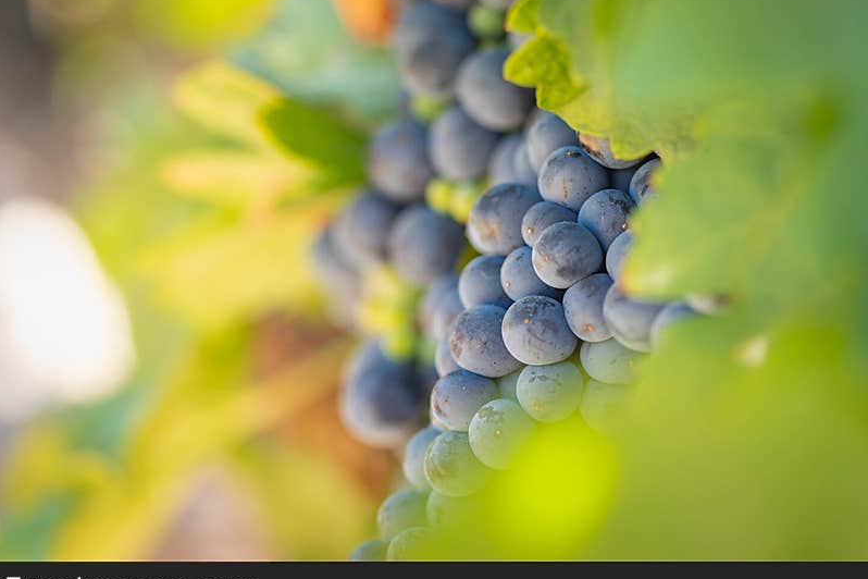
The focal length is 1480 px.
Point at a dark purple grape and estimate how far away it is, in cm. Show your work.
Position in the image: (492, 91)
Edge pixels: (469, 57), (516, 128)
Apparent span = sqrt((516 - 469)^2 + (128 - 57)^2) = 85 px
Physical span: about 1.4 cm
Depth = focal length * physical span / apparent span = 1480 * 1.4 / 85 = 24.4 cm
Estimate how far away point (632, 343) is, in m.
0.20
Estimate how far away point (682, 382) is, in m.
0.18
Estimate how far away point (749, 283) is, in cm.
17.5
